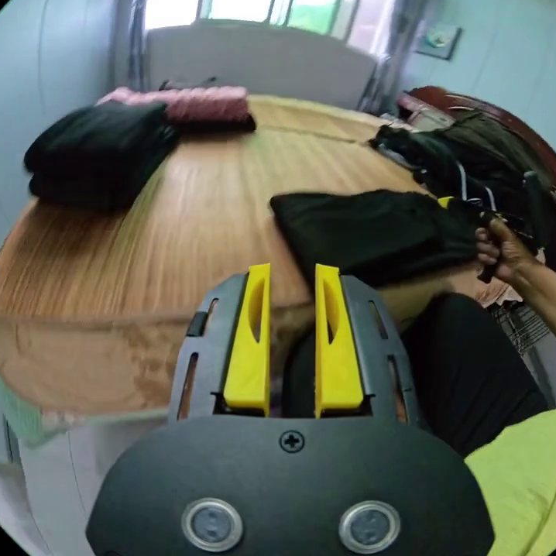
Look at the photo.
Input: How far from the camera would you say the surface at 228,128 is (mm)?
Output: roughly 647 mm
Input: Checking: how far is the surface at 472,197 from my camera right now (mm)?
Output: roughly 596 mm
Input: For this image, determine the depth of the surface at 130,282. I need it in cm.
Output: roughly 26.9 cm
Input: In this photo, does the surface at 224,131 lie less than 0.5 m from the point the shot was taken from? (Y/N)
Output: N
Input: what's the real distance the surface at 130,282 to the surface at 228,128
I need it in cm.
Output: roughly 64.8 cm
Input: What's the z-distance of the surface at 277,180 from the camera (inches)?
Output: roughly 19.5 in
